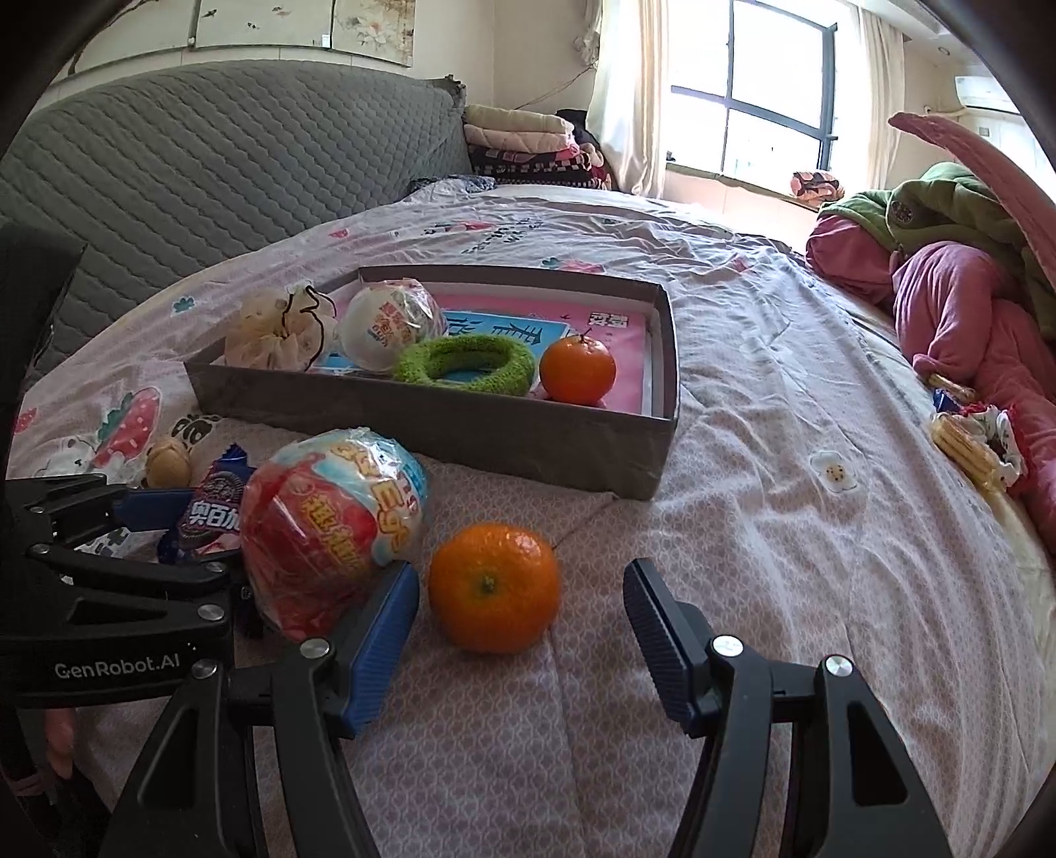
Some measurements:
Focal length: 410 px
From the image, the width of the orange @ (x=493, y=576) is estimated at 37 mm.
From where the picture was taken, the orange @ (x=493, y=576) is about 106 mm away.
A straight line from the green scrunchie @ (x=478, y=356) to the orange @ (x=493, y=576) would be 151 mm long.
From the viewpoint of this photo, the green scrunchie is 225 mm away.
